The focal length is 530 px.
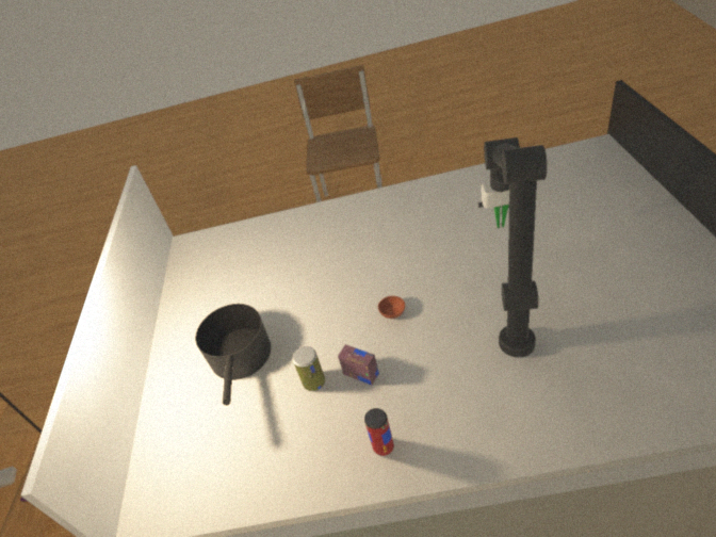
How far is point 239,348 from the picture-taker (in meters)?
1.591

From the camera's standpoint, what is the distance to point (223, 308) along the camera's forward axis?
1579 mm

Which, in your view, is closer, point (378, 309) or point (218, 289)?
point (378, 309)

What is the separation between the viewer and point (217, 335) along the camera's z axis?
161.5 centimetres

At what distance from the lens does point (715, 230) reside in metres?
1.611

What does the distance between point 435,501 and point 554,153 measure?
1.630 meters

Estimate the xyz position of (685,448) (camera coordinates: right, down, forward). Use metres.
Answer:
(0.694, 0.384, 1.199)

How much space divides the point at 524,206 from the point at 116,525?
1201mm

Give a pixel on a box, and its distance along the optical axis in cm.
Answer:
[358,364], 138.8 cm

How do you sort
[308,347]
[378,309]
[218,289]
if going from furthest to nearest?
[218,289] → [378,309] → [308,347]

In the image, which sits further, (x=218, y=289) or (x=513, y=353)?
(x=218, y=289)

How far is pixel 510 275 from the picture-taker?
49.93 inches

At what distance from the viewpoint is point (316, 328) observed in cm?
160.6

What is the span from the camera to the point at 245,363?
147.7 cm

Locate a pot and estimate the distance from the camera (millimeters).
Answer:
(231, 338), 1628 millimeters

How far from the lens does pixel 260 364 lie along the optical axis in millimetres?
1522

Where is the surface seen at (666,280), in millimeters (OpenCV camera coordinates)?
(837, 34, 1531)

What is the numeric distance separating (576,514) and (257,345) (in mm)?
933

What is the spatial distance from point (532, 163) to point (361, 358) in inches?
25.11

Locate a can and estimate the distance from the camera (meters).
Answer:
(308, 368), 1.370 meters
